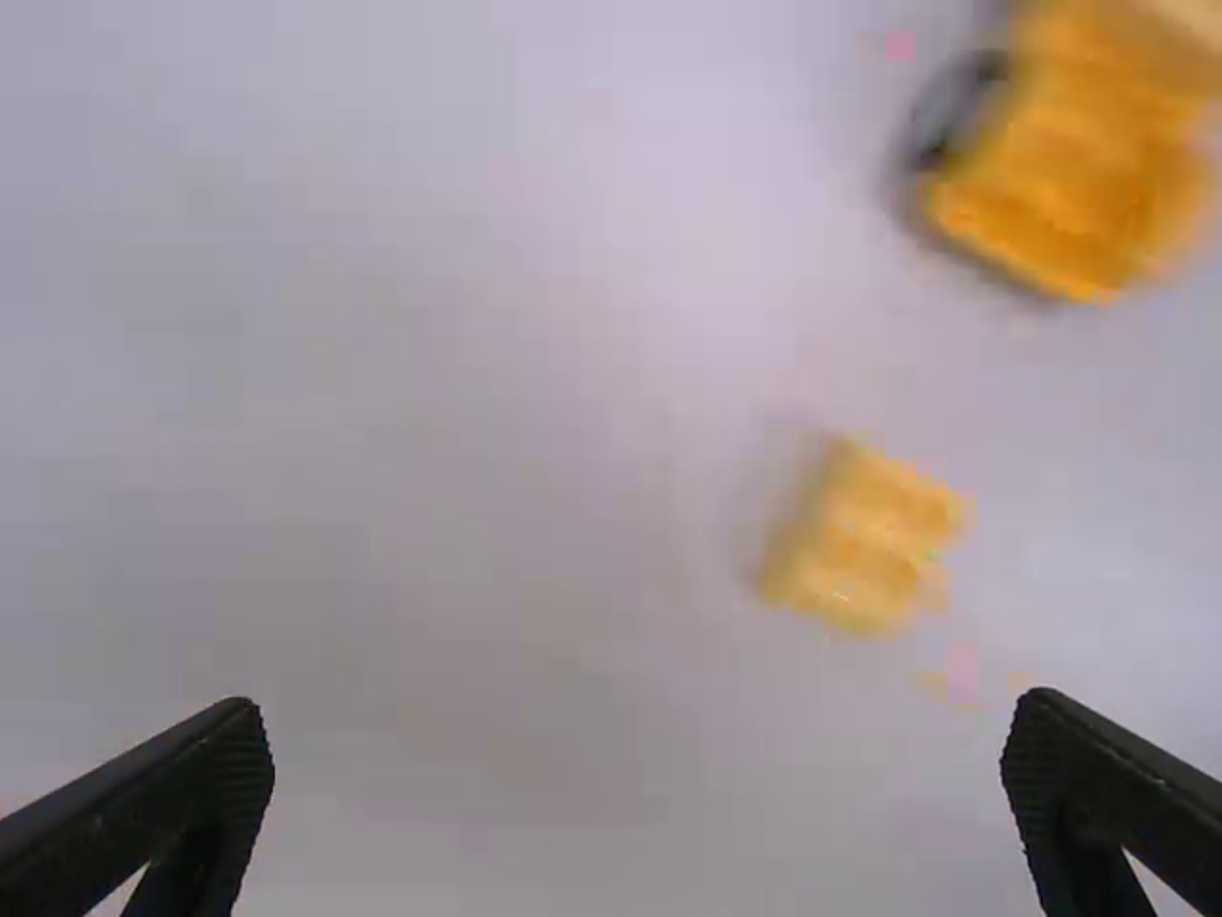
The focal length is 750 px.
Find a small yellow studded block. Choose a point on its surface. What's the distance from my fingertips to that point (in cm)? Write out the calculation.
Where the fingertips would meet: pixel (631, 736), depth ≈ 9.5 cm
Small yellow studded block: pixel (854, 554), depth ≈ 18.6 cm
Ahead = object depth - fingertip depth = 18.6 - 9.5 = 9.1 cm
Right of the fingertips ≈ 5.6 cm
Down from the fingertips ≈ -1.2 cm
Total distance = √(ahead² + right² + down²) = √(9.1² + 5.6² + (-1.2)²) = 10.8 cm
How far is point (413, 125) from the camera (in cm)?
16.9
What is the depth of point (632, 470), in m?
0.192
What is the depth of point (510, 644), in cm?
19.7
